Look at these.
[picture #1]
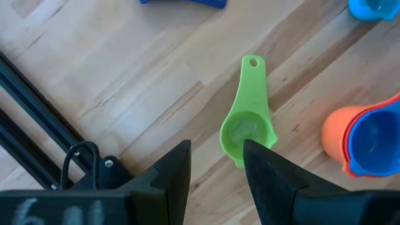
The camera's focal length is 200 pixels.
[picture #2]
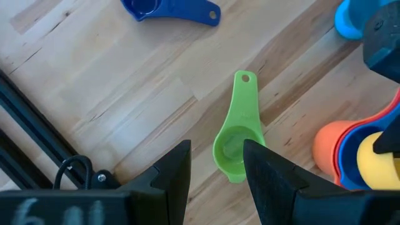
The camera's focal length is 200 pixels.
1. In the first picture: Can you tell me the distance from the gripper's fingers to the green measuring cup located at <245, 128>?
Something like 172 millimeters.
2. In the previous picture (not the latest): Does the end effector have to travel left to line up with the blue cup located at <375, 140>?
No
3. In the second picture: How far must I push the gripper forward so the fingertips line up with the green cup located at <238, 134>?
Close to 147 millimeters.
